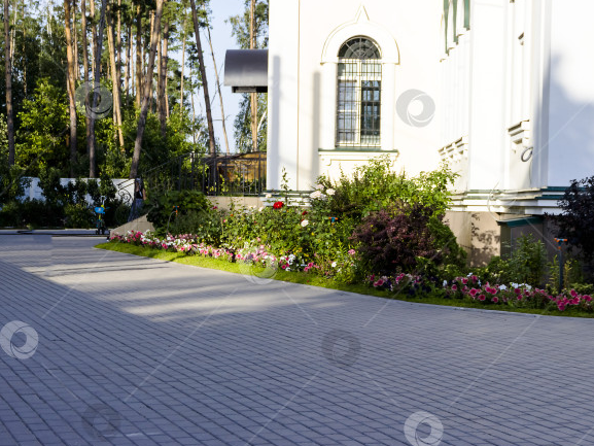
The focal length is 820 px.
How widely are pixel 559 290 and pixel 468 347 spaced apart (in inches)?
132

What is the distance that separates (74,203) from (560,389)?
2915 cm

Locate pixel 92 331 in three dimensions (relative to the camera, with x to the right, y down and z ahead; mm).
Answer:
(-2243, 1183, 9068)

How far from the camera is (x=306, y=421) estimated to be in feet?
18.0

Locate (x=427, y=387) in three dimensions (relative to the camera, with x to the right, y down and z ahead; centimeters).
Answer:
(103, 130, 648)

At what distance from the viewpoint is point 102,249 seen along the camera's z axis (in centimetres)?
2175

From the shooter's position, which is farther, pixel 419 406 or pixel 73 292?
pixel 73 292

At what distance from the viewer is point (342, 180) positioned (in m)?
15.3

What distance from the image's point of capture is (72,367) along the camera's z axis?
7.17m

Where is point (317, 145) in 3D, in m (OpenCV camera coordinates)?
(0.50, -1.87, 19.81)

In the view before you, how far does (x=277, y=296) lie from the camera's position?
12191 millimetres

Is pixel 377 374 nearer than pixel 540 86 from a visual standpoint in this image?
Yes

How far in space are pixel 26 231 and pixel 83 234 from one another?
247 centimetres

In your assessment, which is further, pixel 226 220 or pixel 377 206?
pixel 226 220

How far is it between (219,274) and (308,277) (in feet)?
6.84

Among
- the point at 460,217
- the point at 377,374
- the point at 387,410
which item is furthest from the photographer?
the point at 460,217

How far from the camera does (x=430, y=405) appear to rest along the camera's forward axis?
5940mm

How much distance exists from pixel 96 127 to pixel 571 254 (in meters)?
39.8

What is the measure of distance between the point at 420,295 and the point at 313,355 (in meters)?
4.23

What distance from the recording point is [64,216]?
110ft

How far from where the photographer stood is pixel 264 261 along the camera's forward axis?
15.3 meters

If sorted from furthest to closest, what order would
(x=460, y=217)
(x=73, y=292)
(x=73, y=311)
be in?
(x=460, y=217), (x=73, y=292), (x=73, y=311)

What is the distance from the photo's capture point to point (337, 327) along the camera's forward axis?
9.37 metres
